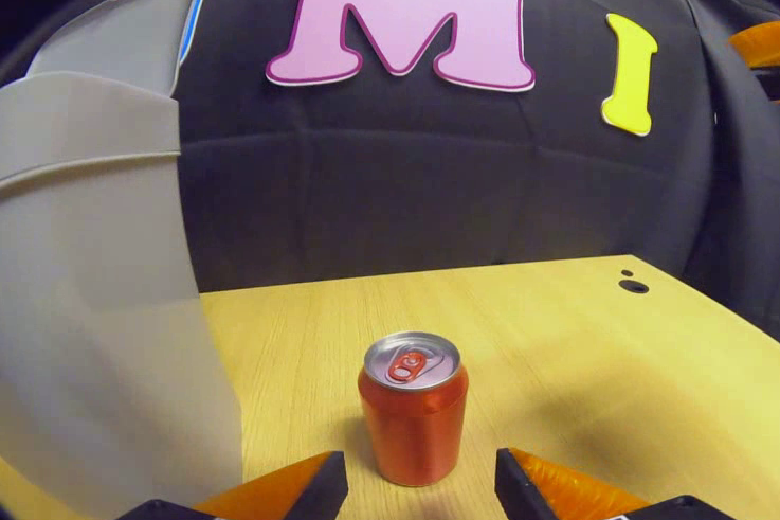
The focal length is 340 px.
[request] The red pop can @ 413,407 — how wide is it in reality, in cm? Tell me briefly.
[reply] The red pop can @ 413,407 measures 5.7 centimeters across.
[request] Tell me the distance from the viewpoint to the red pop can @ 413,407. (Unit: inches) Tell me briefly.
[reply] The range from the camera to the red pop can @ 413,407 is 6.8 inches.
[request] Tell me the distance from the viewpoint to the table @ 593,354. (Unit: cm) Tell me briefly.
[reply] Looking through the camera, the table @ 593,354 is about 36.0 centimeters away.
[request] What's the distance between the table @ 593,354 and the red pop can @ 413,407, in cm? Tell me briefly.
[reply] The real-world distance between the table @ 593,354 and the red pop can @ 413,407 is approximately 27.8 centimeters.
